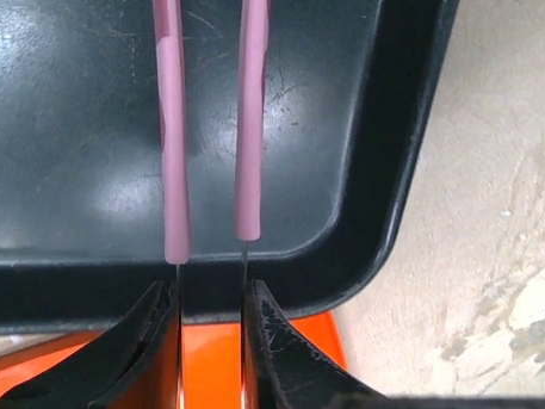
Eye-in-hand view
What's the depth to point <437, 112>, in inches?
8 inches

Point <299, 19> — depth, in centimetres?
17 centimetres

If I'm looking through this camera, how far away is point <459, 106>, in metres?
0.21 metres

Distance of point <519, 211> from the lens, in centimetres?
24 centimetres

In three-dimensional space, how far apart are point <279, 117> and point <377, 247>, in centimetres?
6 centimetres

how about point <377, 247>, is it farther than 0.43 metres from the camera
No

